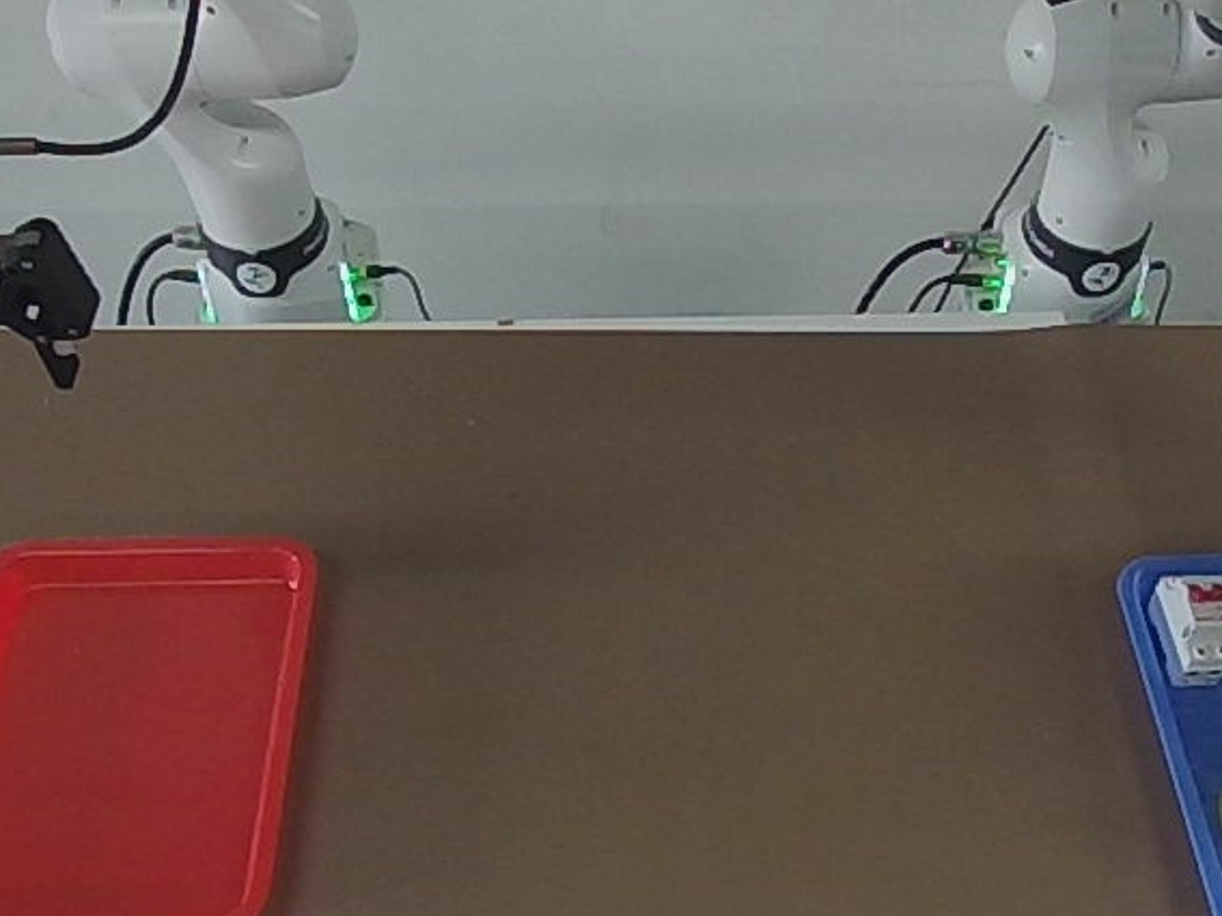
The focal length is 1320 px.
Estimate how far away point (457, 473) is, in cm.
114.2
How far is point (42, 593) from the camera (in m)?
1.049
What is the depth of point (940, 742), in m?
0.997
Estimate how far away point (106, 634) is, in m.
1.037
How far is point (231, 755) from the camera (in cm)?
97.5
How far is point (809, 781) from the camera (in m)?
0.975
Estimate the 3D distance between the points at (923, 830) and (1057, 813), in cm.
10.0
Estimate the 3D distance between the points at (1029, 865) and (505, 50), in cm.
124.8
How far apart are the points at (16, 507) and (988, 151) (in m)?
1.339
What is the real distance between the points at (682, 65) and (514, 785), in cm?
110.8
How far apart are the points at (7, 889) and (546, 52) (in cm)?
121.6
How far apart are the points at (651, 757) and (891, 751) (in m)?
0.179
